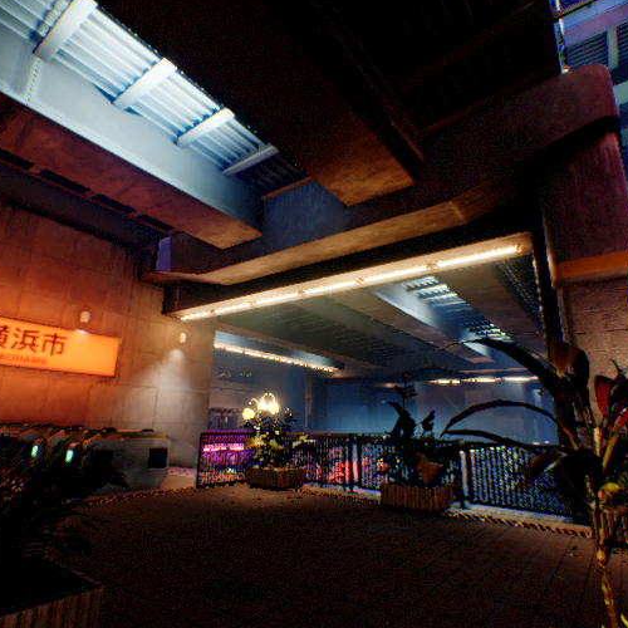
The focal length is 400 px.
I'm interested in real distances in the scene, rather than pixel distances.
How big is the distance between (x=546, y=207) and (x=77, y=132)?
35.1 feet

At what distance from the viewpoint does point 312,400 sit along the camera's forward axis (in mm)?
50555

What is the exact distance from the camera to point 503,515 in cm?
740

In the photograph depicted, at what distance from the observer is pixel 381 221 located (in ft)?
35.9

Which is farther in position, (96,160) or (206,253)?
(206,253)

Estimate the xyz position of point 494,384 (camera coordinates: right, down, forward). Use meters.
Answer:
(20.94, 8.18, 47.65)

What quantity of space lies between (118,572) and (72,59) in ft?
33.7

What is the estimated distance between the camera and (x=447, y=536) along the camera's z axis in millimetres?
5878

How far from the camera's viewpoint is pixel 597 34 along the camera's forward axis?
24277 mm

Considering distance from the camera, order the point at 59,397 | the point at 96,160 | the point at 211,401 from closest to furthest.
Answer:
the point at 96,160 < the point at 59,397 < the point at 211,401

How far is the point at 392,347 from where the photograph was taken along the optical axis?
42335mm

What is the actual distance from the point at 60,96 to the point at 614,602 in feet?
40.2

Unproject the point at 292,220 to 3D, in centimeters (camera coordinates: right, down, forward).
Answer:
(-72, -305, 1293)

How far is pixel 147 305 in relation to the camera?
18.2 meters

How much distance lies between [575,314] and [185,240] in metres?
13.7

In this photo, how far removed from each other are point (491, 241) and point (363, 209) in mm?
3494

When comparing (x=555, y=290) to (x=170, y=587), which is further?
(x=555, y=290)

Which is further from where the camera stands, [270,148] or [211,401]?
[211,401]

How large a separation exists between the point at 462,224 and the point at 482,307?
11.8m

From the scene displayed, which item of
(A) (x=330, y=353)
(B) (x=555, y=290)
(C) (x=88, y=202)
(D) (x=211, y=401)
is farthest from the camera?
(D) (x=211, y=401)

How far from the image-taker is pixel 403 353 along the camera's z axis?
4522 centimetres

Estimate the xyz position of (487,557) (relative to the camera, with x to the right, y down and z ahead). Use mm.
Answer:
(2120, 2962, 5040)

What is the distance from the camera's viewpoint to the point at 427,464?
7.39m
